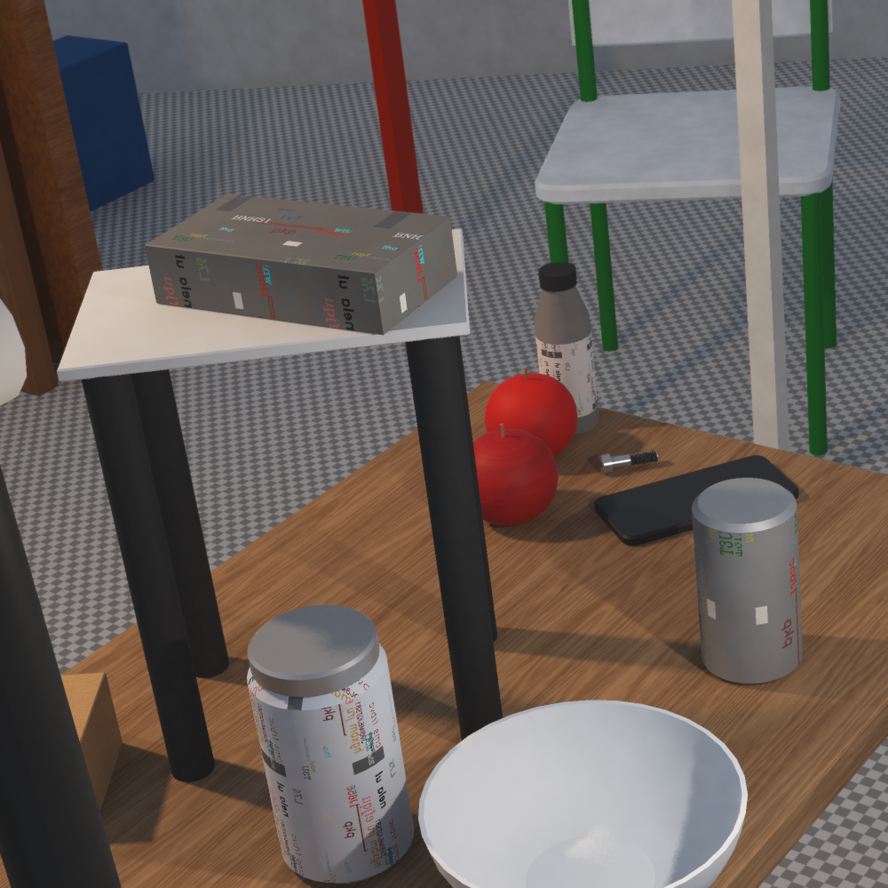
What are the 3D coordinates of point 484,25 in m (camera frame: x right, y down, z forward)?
(0.101, -1.052, 4.858)

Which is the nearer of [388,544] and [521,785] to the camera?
[521,785]

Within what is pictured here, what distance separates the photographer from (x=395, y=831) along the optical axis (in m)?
1.13

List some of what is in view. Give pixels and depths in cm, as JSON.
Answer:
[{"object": "box", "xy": [304, 262], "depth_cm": 109.4}, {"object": "jar", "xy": [329, 743], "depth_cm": 107.8}]

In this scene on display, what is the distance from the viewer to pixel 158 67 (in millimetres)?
5102

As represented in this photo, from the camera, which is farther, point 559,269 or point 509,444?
point 559,269

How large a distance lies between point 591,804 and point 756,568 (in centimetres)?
18.4

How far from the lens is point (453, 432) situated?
3.690ft

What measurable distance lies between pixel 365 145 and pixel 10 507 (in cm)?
387.5

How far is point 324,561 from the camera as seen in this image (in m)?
1.46

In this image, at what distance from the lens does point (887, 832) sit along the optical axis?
2.22 meters

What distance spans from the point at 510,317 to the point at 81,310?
2456mm

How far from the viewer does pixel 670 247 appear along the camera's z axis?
3.80 metres

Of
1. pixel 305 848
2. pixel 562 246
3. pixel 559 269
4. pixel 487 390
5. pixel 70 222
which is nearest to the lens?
pixel 305 848

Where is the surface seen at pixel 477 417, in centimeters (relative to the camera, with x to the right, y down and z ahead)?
(2.8, -2.2, 163.8)

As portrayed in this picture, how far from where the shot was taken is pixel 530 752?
1.16 metres

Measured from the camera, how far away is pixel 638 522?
143.9 cm

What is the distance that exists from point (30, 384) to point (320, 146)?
1.30 m
